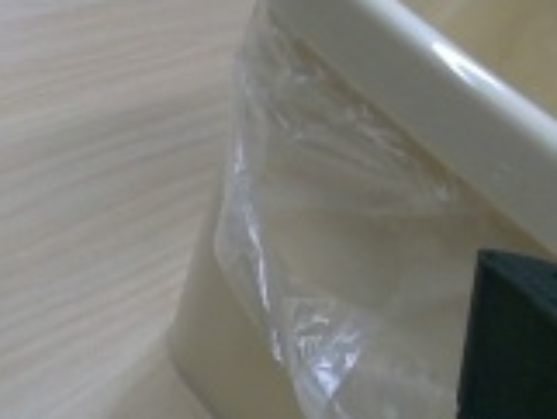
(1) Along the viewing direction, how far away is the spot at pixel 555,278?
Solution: Approx. 9.7cm.
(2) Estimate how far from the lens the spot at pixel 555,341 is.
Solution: Approx. 8.8cm.
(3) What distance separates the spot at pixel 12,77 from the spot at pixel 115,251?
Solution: Approx. 11.5cm.
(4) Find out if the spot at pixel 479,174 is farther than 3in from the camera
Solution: Yep.
